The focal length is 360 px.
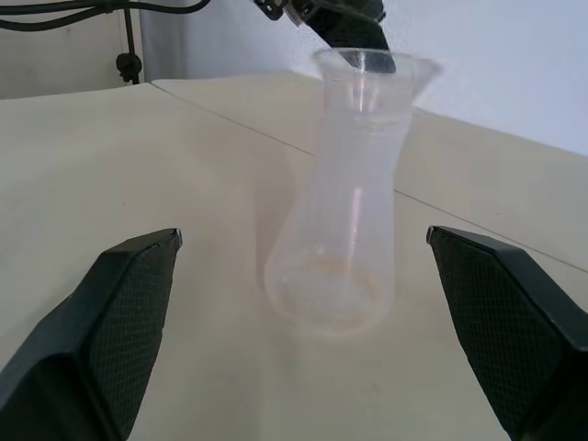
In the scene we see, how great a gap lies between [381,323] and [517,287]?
0.478ft

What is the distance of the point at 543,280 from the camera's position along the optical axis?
0.219ft

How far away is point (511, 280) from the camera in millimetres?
67

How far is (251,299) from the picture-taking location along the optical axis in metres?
0.212

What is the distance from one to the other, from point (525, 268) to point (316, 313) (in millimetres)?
148

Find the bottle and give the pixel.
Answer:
[342,221]

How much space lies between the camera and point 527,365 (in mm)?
62

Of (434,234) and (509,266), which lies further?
(434,234)

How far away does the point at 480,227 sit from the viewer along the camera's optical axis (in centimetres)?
31.8

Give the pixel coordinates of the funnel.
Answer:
(367, 62)

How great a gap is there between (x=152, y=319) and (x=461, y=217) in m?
0.314

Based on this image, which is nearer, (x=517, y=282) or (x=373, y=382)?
(x=517, y=282)

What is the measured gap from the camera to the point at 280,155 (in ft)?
1.287

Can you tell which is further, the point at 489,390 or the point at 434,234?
the point at 434,234

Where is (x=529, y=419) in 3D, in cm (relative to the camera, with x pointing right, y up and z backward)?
(4.2, -3.5, -6.3)

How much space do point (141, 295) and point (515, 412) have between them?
75mm

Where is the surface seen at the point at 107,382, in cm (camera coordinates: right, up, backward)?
(-3.1, -2.8, -6.1)

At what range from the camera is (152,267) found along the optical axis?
0.080 metres

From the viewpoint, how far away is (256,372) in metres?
0.171
